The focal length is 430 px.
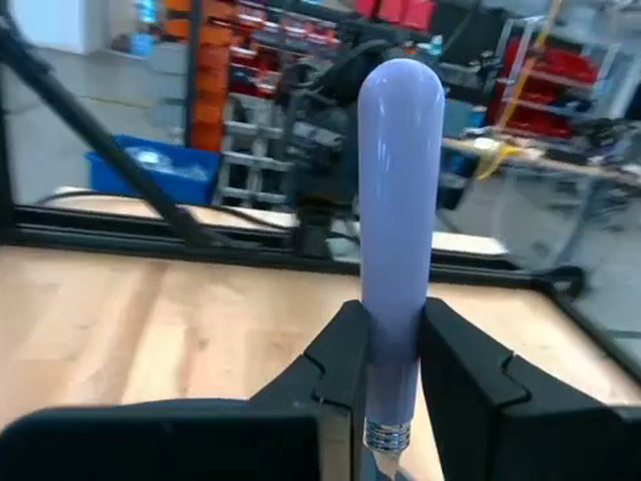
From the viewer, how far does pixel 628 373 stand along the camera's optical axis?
0.483m

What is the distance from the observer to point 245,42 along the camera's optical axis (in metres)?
2.012

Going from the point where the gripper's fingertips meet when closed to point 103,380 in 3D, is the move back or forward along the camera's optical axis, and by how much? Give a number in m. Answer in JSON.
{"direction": "forward", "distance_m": 0.251}

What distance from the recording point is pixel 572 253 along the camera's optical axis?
112.50 inches

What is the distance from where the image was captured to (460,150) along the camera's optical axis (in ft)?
6.888

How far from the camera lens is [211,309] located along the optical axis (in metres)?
0.466

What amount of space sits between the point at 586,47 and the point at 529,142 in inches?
115.55

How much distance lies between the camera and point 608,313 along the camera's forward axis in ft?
7.871

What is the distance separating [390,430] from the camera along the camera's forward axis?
10.7cm

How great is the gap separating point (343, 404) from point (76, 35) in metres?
5.326

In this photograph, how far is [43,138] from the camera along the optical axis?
118.26 inches

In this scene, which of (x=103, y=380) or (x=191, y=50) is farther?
(x=191, y=50)

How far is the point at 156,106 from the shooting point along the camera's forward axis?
8.167ft

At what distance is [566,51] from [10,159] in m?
4.931

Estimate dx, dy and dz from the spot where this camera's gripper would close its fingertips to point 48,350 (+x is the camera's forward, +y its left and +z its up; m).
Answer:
(0.268, 0.247, -0.074)

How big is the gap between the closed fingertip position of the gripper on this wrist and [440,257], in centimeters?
56.7

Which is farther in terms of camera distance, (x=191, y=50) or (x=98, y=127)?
(x=191, y=50)

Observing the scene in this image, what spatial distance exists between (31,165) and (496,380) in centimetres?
305.9

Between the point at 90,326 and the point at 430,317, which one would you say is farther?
the point at 90,326

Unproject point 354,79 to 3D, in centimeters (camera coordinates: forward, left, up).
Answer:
(41.6, -3.3, 15.6)

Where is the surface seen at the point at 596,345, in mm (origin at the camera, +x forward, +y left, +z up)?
(529, -355, -135)

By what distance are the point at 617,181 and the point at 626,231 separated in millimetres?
2013

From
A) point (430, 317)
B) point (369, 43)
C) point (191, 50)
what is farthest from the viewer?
point (191, 50)

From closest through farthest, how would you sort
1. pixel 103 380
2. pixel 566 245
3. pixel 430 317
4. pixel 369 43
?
pixel 430 317, pixel 103 380, pixel 369 43, pixel 566 245

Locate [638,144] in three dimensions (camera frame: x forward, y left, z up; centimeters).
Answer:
(357.9, -279.4, 83.9)

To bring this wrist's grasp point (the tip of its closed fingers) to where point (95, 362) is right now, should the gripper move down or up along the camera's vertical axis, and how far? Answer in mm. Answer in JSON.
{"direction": "down", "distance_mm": 84}

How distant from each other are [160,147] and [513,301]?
6.646 feet
